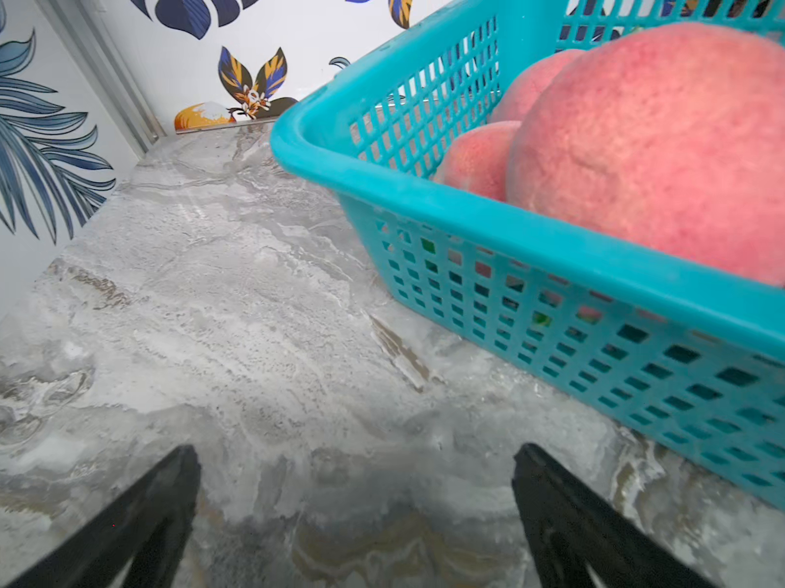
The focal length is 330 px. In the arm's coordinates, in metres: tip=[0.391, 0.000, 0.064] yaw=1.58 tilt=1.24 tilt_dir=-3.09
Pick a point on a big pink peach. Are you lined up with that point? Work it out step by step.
Big pink peach: pixel (669, 147)
Spot straight below the gripper: (376, 509)
Offset right in the picture: about 0.078 m
Offset up in the picture: about 0.040 m
Picture right, in the arm's axes = (cos(yaw), sin(yaw)) = (cos(1.58), sin(1.58)) = (-0.009, 1.000)
Picture up, in the arm's axes = (-sin(yaw), cos(yaw)) = (-1.000, -0.009)
Move = offset right * picture right + offset up * picture up = 0.078 * (-0.009, 1.000) + 0.040 * (-1.000, -0.009) = (-0.041, 0.078) m
Goal = tip + move = (0.391, 0.000) + (-0.041, 0.078) = (0.350, 0.078) m
Distance to move = sqrt((-0.041)^2 + 0.078^2) = 0.088 m
Lined up (within 0.02 m)? 0.088 >= 0.02, so no
